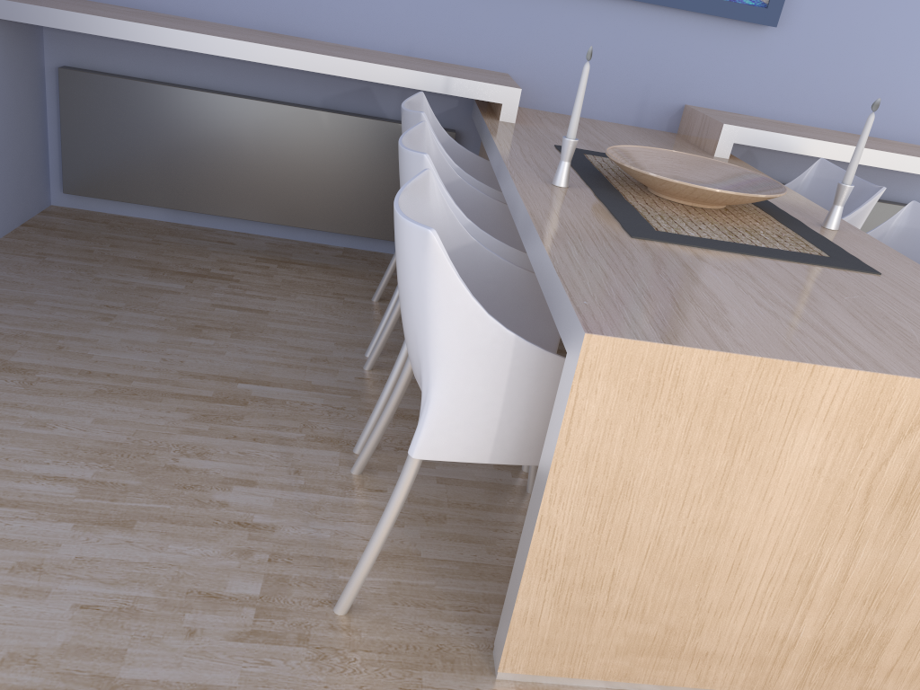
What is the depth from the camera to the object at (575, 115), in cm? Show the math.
Edge pixels: (591, 46), (559, 187)
True size across the view ≈ 36.5 cm
Size in the image = √((591 − 559)² + (187 − 46)²) = 145 px
Focal length ≈ 800 px
Distance = focal length × true size ÷ size in the image = 800 × 36.5 ÷ 145 = 201.4 cm
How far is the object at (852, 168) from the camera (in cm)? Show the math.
Edge pixels: (879, 100), (829, 229)
True size across the view ≈ 36.7 cm
Size in the image = √((879 − 829)² + (229 − 100)²) = 138 px
Distance = focal length × true size ÷ size in the image = 800 × 36.7 ÷ 138 = 212.8 cm
